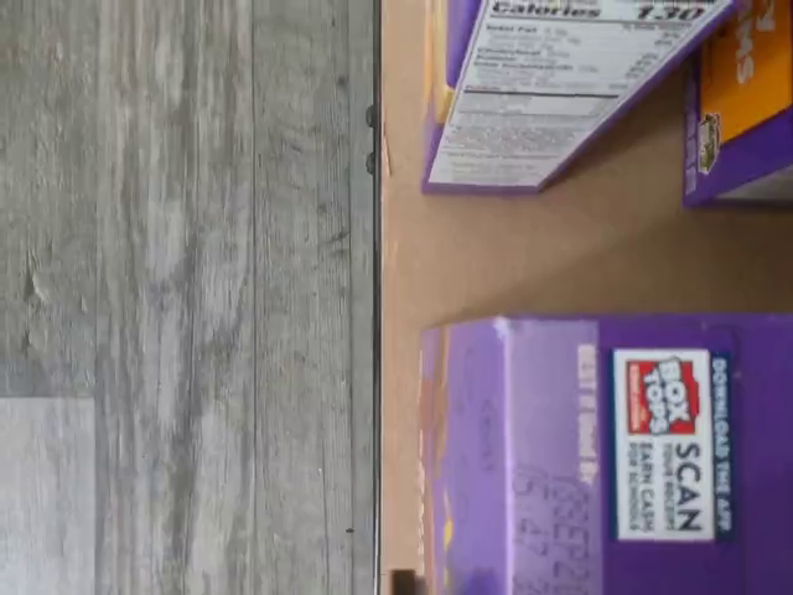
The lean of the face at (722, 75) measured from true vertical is 1°.
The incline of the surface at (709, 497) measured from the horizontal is 5°.
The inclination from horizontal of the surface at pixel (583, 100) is 90°.
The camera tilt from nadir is 3°.
